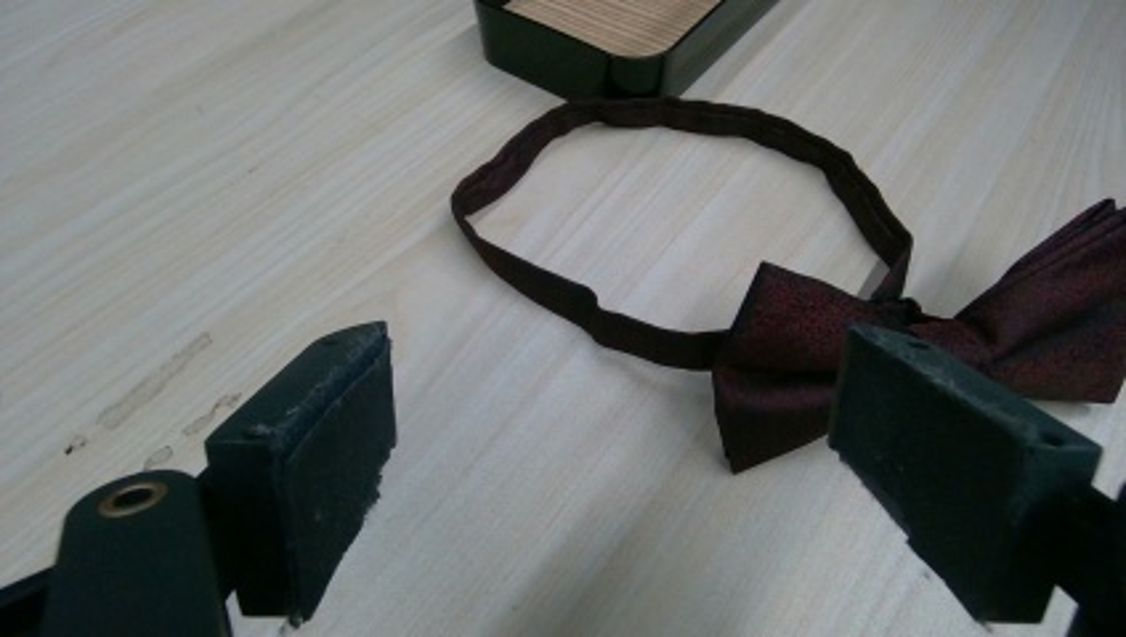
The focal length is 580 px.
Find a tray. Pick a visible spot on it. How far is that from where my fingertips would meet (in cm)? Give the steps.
Where the fingertips would meet: at (612, 357), depth ≈ 11.4 cm
Tray: at (588, 46), depth ≈ 22.1 cm
Ahead = object depth - fingertip depth = 22.1 - 11.4 = 10.7 cm
Right of the fingertips ≈ 0.0 cm
Down from the fingertips ≈ -11.2 cm
Total distance = √(ahead² + right² + down²) = √(10.7² + 0.0² + (-11.2)²) = 15.5 cm
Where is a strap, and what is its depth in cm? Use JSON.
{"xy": [673, 349], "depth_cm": 16.8}
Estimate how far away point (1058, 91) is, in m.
0.24
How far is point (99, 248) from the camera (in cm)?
21.2
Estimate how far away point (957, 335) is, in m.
0.15
